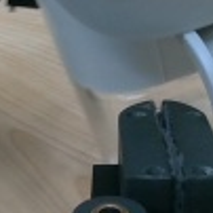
The depth of point <15, 114> is 0.255m.
The depth of point <171, 3> is 0.105m.
The depth of point <28, 131> is 0.240m.
The depth of point <66, 197> is 0.197m.
The depth of point <98, 190> is 0.090m.
The depth of point <108, 148> is 0.210m.
